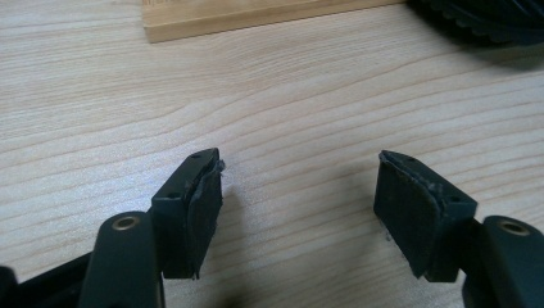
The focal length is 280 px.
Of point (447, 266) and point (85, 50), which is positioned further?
point (85, 50)

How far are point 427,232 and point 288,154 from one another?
6.5cm

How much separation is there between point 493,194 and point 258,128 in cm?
10.4

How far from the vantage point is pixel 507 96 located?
0.140m

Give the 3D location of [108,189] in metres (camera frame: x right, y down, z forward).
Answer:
(-0.067, 0.015, 0.113)

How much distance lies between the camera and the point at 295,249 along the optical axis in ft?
0.341

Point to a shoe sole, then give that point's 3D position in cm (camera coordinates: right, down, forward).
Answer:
(488, 17), at (10.5, -6.6, 13.3)

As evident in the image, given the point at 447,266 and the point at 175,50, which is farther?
the point at 175,50

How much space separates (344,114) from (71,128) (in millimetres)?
128

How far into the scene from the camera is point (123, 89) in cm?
13.8

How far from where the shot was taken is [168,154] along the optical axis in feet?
0.398

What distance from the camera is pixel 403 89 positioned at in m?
0.141

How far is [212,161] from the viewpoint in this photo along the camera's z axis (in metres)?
0.088

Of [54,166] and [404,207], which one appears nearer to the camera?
[404,207]

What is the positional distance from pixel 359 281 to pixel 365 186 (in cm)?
3.7

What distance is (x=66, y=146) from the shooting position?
0.401ft

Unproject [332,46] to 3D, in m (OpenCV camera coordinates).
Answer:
(0.035, -0.060, 0.155)

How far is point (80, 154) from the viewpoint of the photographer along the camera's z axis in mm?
121
